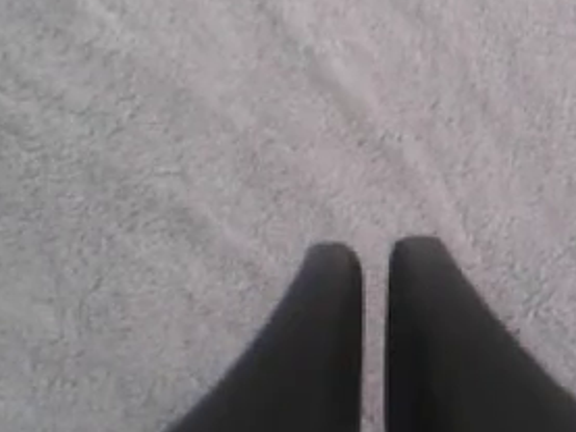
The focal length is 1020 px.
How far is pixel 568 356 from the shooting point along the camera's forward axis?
0.220 m

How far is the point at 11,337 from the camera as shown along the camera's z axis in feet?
0.669

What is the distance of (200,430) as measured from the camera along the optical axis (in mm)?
79

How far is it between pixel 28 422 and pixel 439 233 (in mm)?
88

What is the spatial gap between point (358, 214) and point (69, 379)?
0.064 metres

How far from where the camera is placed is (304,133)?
213 mm

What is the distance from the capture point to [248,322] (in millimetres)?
210

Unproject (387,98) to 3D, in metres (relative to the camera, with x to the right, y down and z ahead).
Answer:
(0.021, -0.025, 0.216)

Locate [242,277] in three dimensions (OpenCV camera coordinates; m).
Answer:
(-0.009, 0.012, 0.210)

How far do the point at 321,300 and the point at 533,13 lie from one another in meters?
0.142

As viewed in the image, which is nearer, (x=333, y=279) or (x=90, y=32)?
(x=333, y=279)

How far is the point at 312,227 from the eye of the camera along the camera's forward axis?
213 millimetres

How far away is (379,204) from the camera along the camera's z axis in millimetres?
215

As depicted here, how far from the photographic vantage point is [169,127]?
0.687 ft

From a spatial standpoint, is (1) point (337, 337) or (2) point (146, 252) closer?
(1) point (337, 337)

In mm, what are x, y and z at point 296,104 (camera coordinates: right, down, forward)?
(2, -23, 213)

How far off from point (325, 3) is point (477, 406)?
14.8 cm

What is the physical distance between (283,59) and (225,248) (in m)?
0.041

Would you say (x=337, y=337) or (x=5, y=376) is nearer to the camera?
(x=337, y=337)

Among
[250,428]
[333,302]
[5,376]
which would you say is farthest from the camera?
[5,376]

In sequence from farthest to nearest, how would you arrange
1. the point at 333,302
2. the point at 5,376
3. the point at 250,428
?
1. the point at 5,376
2. the point at 333,302
3. the point at 250,428

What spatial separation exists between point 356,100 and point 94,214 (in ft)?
0.190

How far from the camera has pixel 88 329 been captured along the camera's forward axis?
0.675 ft
